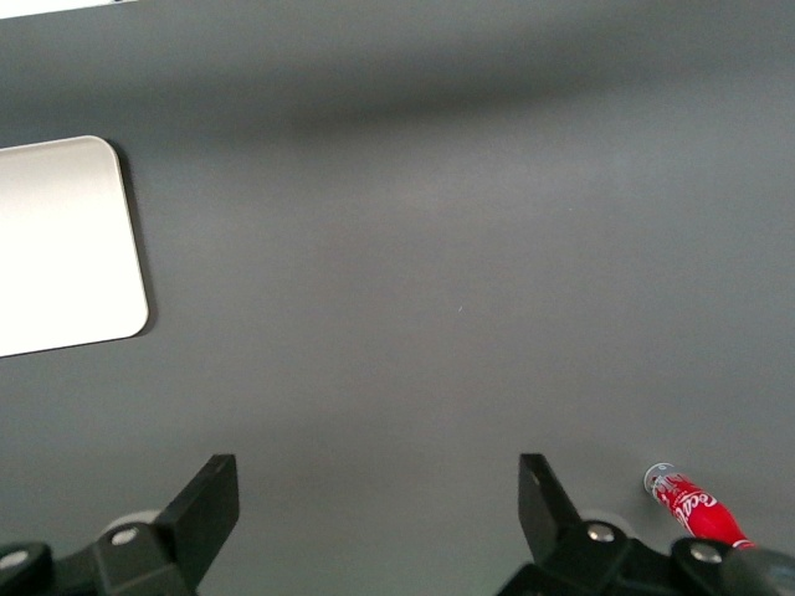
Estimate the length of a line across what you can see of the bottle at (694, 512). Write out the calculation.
True size ≈ 5.3 cm
Edge pixels: (682, 526), (712, 495)
Apparent size = √((712 − 682)² + (526 − 495)²) = 43 px
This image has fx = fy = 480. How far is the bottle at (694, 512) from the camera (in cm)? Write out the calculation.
Depth = focal length × true size ÷ apparent size = 480 × 5.3 ÷ 43 = 59.2 cm
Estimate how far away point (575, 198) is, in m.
0.637
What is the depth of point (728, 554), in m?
0.085
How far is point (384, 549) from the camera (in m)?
0.671
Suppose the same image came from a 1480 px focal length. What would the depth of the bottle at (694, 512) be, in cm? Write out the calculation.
Depth = focal length × true size ÷ apparent size = 1480 × 5.3 ÷ 43 = 182.4 cm
